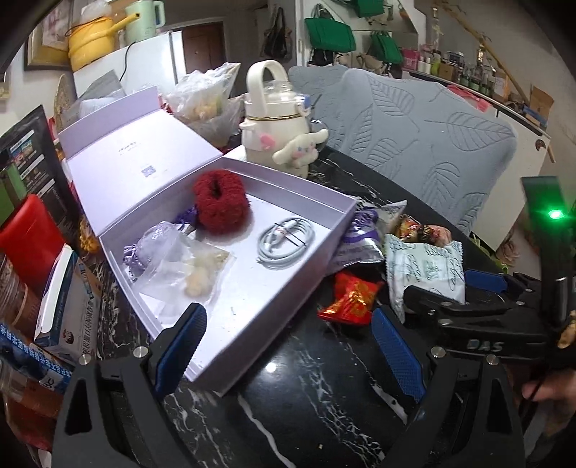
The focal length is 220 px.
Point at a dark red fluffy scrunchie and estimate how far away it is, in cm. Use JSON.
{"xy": [223, 205], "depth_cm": 24.1}
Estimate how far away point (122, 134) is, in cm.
27.8
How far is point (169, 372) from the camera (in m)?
0.065
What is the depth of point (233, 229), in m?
0.261
